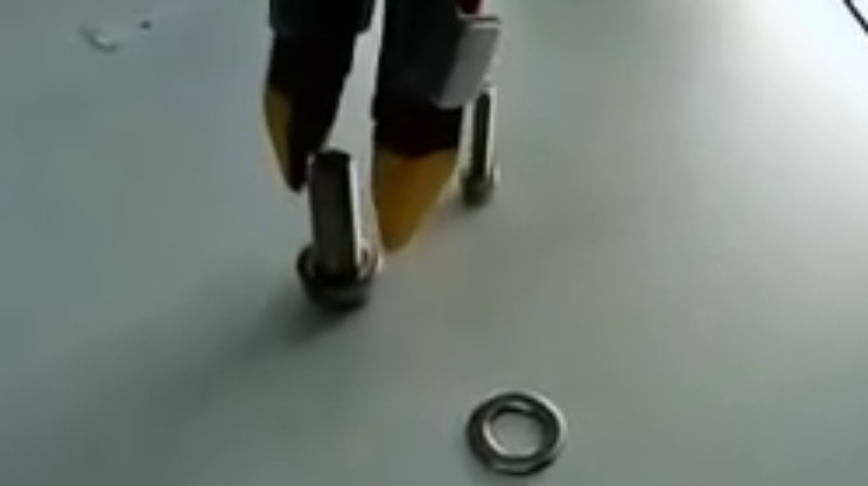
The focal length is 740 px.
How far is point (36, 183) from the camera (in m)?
0.374
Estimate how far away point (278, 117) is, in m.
0.291
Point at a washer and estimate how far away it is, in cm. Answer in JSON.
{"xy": [512, 428], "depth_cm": 27.1}
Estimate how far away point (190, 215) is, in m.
0.357
